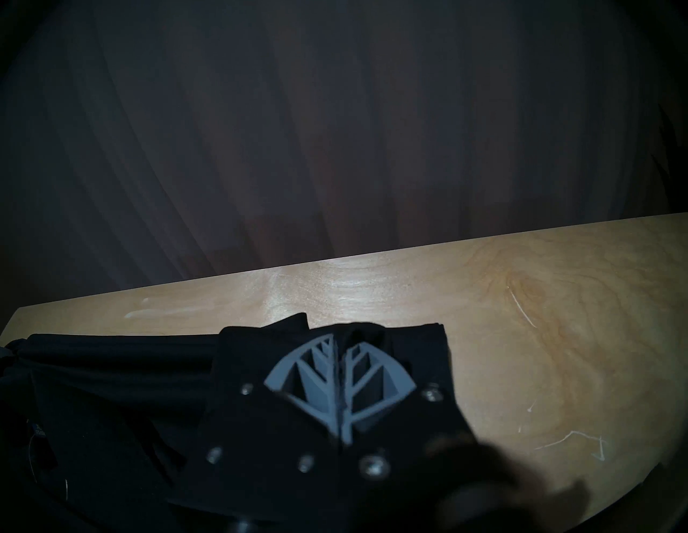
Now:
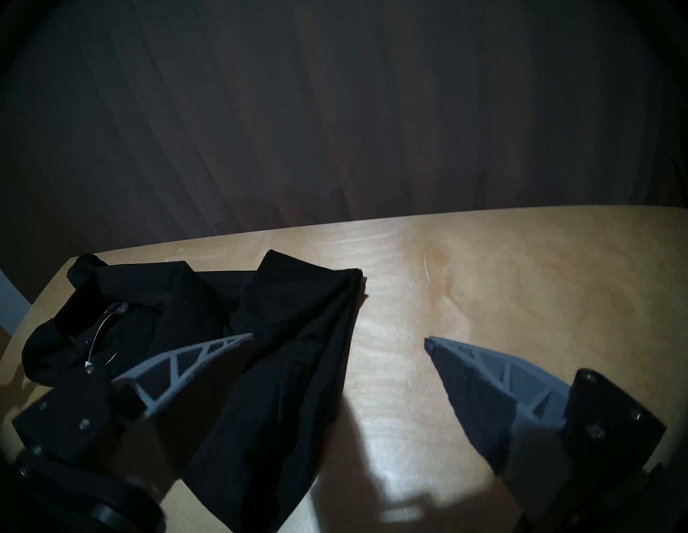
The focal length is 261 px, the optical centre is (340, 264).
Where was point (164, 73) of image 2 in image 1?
[122, 92]
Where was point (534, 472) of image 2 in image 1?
on the gripper
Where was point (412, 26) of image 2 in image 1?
[398, 41]
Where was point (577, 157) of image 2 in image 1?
[560, 169]
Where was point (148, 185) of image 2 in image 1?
[102, 219]
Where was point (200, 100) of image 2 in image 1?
[161, 122]
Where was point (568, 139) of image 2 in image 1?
[551, 153]
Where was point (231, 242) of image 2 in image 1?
[218, 287]
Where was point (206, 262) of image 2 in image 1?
[185, 318]
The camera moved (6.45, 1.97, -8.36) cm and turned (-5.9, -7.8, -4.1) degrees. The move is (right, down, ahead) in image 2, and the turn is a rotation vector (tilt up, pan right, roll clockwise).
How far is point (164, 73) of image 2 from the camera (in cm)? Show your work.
Same point in image 1: (122, 92)
Lens distortion: too large to triangulate
Depth ≈ 69.9 cm
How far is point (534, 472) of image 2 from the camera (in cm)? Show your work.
Same point in image 1: it moves with the camera, so can't triangulate
Depth ≈ 4.8 cm
